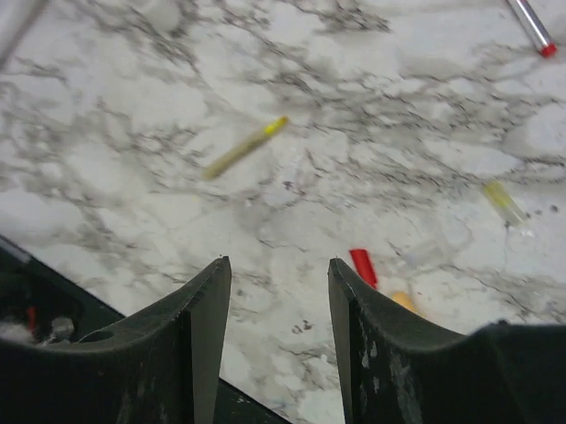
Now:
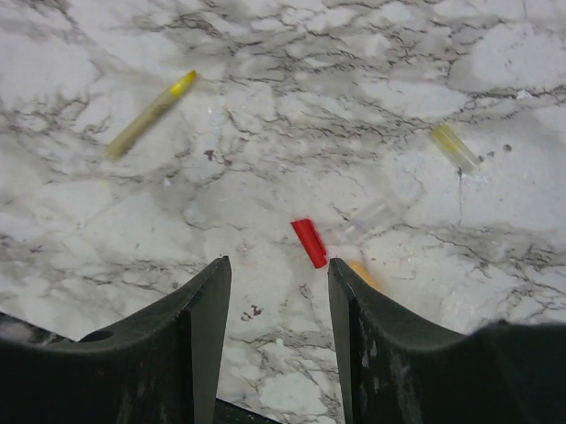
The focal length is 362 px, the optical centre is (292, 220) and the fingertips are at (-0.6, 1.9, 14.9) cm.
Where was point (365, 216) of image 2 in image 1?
[415, 254]
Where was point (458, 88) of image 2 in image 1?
[511, 153]
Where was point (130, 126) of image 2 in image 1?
[226, 154]
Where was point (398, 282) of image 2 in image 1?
[440, 317]
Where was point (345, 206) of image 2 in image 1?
[399, 243]
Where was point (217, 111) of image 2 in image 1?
[299, 150]
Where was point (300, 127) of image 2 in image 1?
[368, 170]
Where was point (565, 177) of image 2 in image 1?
out of view
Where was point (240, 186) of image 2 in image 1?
[309, 214]
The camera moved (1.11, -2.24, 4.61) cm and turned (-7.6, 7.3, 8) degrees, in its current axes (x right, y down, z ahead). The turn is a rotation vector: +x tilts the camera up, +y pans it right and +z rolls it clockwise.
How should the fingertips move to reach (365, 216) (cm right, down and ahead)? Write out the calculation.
In image 1: (415, 254)
Lens distortion: small
With the camera's turn undone = (415, 254) rotated by (7.6, -7.3, -8) degrees = (366, 192)
Disparity in y = 192 - 216 = -24 px
Pixels from centre = 192 - 220 = -28 px
Depth = (focal length * move down - pixels from centre * move ahead) / disparity = (362 * (-2.24) - (-28) * 4.61) / (-24) = (-810.88 - (-129.08)) / (-24) = -681.8 / (-24) = 28.4 cm
Right of the camera = (x - centre x) * depth / focal length = (365 - 292) * 28.4 / 362 = 5.7 cm
Down from the camera = (y - centre y) * depth / focal length = (216 - 220) * 28.4 / 362 = -0.3 cm
From the fingertips = (right, down, depth) - fingertips = (5.7, -0.3, 28.4) - (-0.6, 1.9, 14.9) = (6.3, -2.2, 13.5) cm
Between the fingers? no
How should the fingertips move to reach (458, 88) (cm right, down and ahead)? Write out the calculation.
In image 1: (511, 153)
Lens distortion: small, but the shift is too small to rely on once the turn is undone
Depth by eye: about 25.6 cm
Right of the camera: about 11.9 cm
Down from the camera: about -9.4 cm
From the fingertips = (right, down, depth) - fingertips = (11.9, -9.4, 25.6) - (-0.6, 1.9, 14.9) = (12.5, -11.3, 10.7) cm
Between the fingers? no
